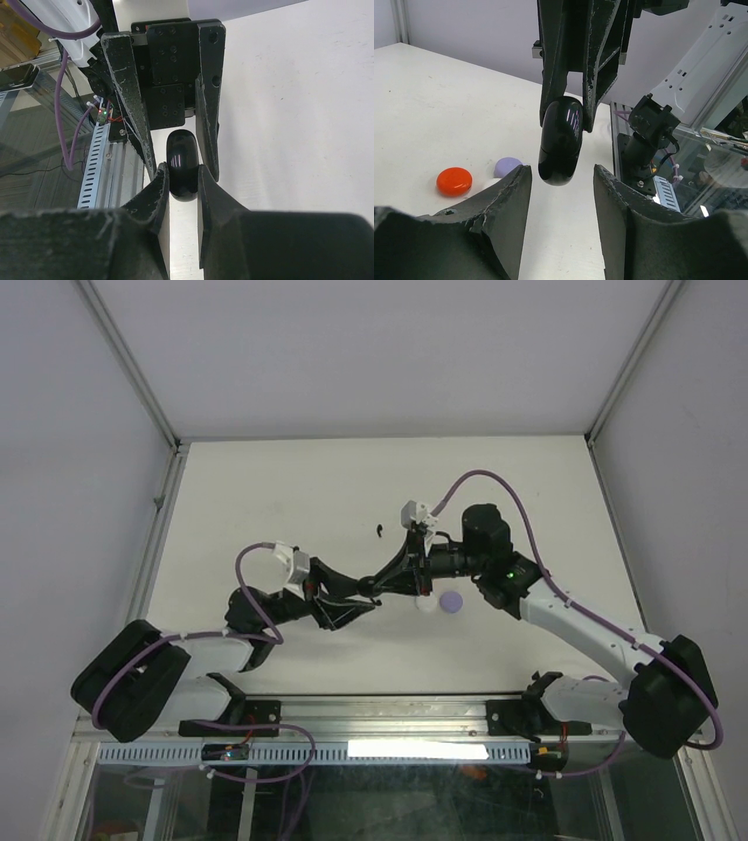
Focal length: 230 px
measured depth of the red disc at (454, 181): 332 millimeters
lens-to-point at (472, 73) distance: 677 millimeters
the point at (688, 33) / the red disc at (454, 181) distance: 705 millimeters
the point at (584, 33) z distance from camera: 170 millimeters
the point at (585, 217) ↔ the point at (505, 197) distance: 299 millimeters
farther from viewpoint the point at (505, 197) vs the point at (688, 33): the point at (688, 33)
